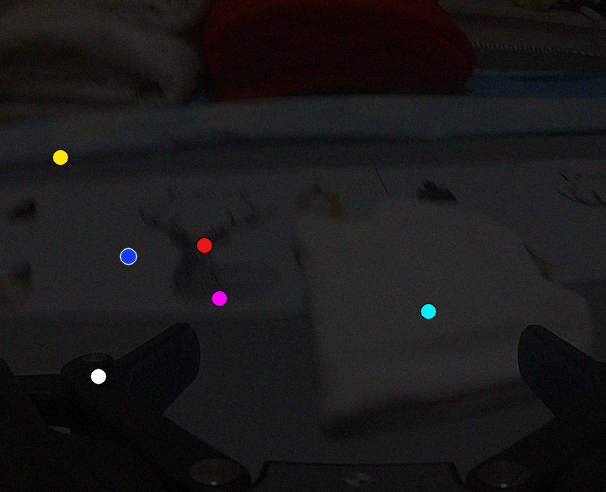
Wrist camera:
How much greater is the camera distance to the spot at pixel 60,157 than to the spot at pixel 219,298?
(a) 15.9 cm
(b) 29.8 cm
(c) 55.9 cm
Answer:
(b) 29.8 cm
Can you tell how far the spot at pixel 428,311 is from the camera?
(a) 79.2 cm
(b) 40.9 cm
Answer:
(b) 40.9 cm
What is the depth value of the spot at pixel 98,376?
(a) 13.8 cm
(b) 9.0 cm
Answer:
(b) 9.0 cm
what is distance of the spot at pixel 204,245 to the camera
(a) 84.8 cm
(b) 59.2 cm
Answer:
(b) 59.2 cm
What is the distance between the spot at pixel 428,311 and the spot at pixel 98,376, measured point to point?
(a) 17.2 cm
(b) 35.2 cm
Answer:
(b) 35.2 cm
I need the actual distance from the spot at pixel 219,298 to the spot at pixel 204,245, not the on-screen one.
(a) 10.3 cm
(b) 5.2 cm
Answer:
(a) 10.3 cm
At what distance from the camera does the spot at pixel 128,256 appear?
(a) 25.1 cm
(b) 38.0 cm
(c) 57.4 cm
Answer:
(c) 57.4 cm
